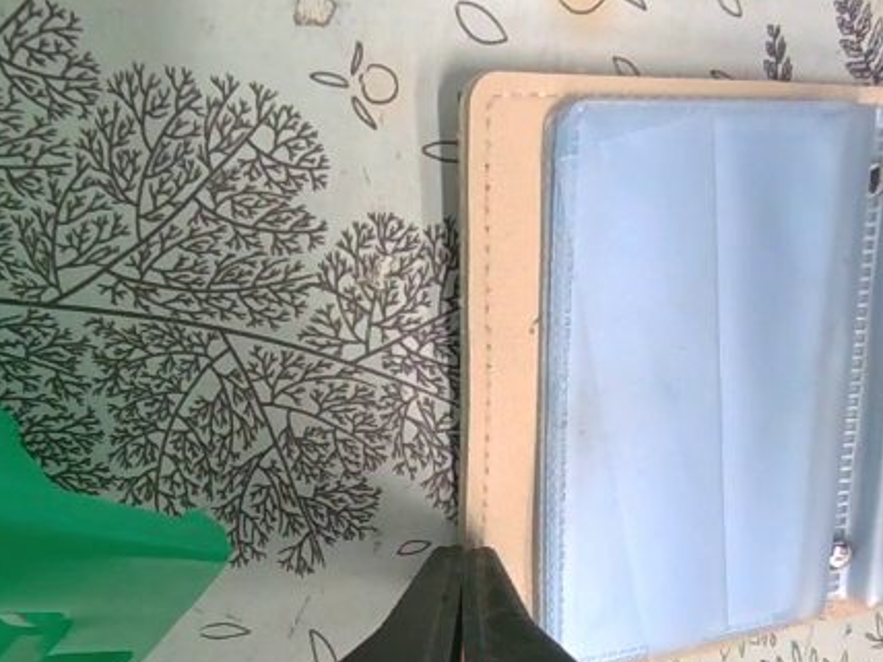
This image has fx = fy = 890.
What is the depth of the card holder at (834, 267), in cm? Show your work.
Physical size ≈ 9.7 cm
Edge pixels: (836, 596), (844, 101)
Size in the image = sqrt((844 - 836)^2 + (596 - 101)^2) = 495 px
Depth = focal length * physical size / size in the image = 890 * 9.7 / 495 = 17.4 cm
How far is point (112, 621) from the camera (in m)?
0.089
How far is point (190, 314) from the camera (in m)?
0.126
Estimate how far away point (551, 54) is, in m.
0.135
